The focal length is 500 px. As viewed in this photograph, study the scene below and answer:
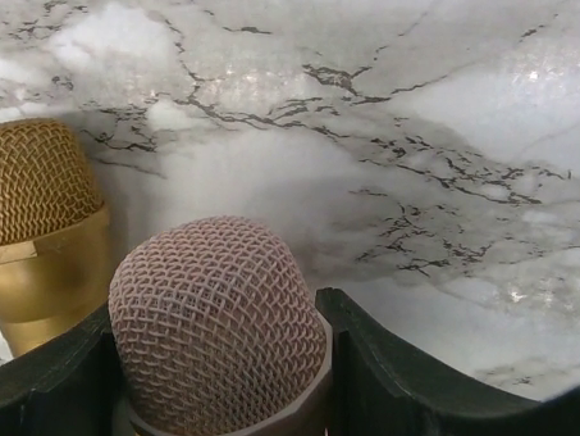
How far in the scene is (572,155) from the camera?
0.131m

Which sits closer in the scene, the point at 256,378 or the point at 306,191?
the point at 256,378

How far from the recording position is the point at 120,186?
0.548ft

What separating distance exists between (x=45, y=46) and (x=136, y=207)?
59 mm

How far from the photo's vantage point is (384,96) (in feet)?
0.452

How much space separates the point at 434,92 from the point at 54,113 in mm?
121

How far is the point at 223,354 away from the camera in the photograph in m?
0.092

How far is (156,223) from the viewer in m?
0.168

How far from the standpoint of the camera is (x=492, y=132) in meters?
0.134

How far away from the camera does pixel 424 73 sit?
134mm

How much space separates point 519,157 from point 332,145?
49 millimetres

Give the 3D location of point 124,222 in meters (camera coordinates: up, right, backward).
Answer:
(-0.002, -0.057, -0.171)

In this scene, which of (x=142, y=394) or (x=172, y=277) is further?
(x=172, y=277)

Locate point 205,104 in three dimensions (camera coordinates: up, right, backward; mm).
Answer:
(34, -26, -151)

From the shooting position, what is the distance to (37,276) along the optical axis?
0.137m

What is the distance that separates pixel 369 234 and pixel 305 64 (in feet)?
0.169

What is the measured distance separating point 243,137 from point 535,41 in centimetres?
7.9

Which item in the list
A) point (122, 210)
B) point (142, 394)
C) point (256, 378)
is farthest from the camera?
point (122, 210)

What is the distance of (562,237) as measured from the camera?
13.7 cm

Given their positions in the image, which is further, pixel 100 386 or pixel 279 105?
pixel 279 105

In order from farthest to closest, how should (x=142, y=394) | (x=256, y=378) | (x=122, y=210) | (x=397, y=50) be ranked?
(x=122, y=210), (x=397, y=50), (x=256, y=378), (x=142, y=394)

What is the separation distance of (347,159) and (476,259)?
0.150 ft

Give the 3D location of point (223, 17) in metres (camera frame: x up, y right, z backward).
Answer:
(0.056, -0.019, -0.142)
